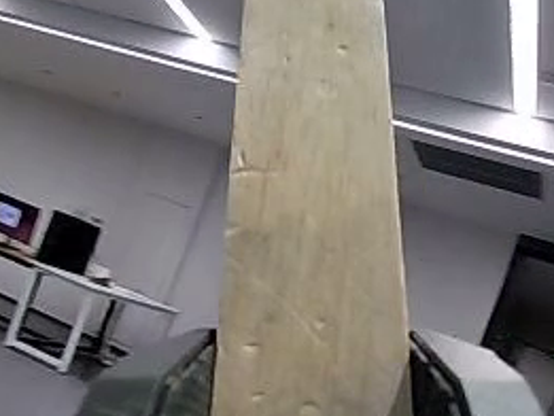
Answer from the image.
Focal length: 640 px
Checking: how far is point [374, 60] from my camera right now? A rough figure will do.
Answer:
approx. 119 millimeters
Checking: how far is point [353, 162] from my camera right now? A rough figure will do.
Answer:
approx. 107 millimeters
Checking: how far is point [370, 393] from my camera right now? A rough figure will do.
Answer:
approx. 86 millimeters
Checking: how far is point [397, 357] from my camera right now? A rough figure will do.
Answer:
approx. 89 millimeters
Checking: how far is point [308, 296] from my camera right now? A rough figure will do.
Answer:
approx. 95 millimeters
